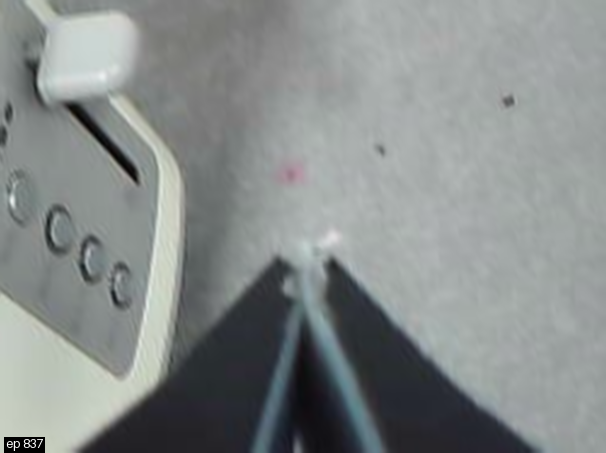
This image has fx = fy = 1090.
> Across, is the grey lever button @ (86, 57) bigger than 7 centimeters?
No.
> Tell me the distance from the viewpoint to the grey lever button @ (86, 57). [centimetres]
31.4 centimeters.
